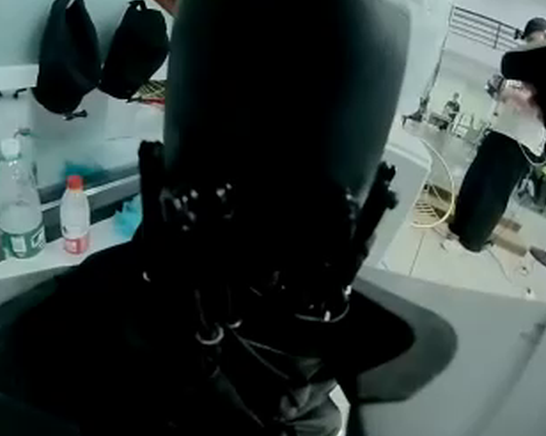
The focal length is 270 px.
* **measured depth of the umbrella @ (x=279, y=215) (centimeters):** 7.5
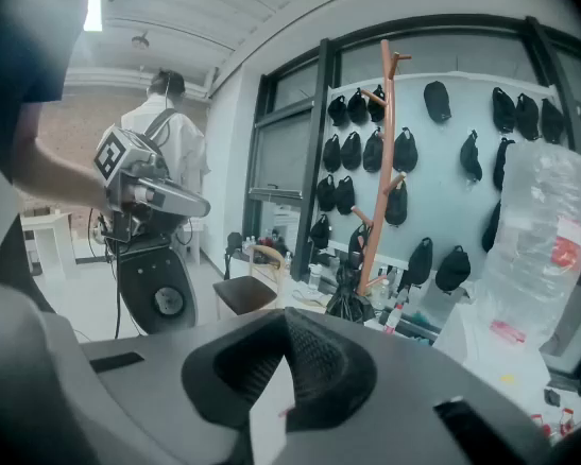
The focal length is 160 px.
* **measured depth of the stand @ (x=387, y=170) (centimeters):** 42.1
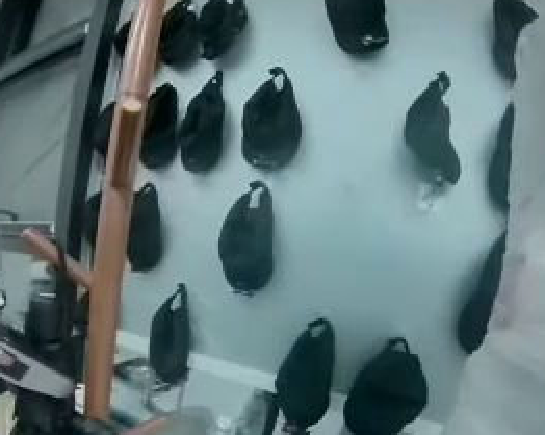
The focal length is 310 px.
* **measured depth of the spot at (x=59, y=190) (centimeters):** 94.4
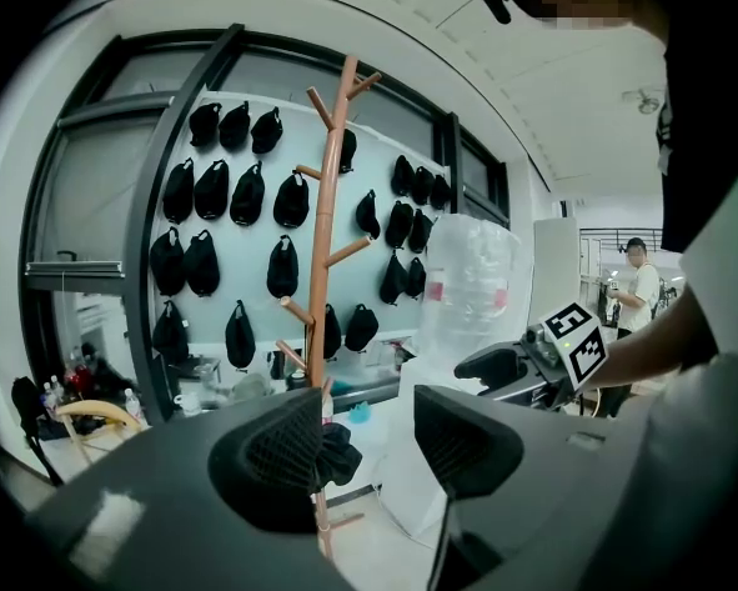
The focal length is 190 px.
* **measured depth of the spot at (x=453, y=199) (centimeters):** 119.4
